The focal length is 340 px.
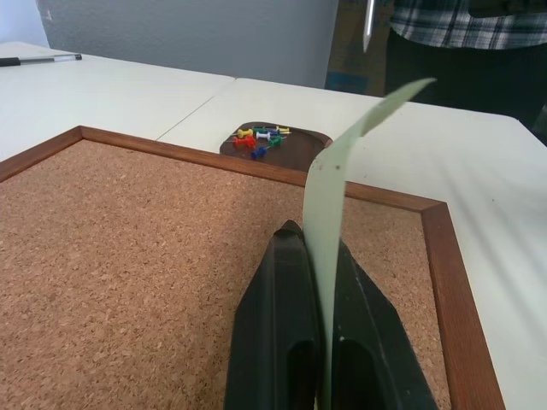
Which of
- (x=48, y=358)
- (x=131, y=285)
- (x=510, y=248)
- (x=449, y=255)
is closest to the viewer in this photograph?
(x=48, y=358)

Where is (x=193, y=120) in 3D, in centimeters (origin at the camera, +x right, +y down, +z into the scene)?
(-8.3, -9.1, 35.1)

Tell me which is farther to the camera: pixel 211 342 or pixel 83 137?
pixel 83 137

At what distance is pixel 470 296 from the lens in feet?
0.53

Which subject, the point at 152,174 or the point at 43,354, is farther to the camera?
the point at 152,174

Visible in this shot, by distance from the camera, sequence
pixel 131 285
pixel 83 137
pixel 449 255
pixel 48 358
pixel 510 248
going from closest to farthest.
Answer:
pixel 48 358 → pixel 131 285 → pixel 449 255 → pixel 510 248 → pixel 83 137

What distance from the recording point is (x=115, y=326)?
5.18 inches

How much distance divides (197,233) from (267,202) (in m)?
0.05

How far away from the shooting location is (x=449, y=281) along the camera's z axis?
0.17 metres

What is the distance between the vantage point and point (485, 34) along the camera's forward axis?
0.60 m

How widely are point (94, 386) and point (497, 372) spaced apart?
15.6 centimetres

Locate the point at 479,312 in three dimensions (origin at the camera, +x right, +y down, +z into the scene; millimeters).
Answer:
(102, 52, 165)

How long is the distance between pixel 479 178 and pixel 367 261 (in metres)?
0.18

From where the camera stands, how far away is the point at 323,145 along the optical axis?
0.983 ft

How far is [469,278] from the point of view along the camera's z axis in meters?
0.18

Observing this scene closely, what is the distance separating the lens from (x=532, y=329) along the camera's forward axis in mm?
159

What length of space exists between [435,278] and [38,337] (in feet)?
0.58

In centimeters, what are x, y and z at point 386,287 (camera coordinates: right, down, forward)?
(5.5, 3.9, 16.3)

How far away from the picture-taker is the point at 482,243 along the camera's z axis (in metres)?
0.21

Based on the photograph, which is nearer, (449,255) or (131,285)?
(131,285)

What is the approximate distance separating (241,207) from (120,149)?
0.12 metres

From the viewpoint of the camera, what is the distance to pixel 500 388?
0.438 feet

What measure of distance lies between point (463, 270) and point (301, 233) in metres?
0.13
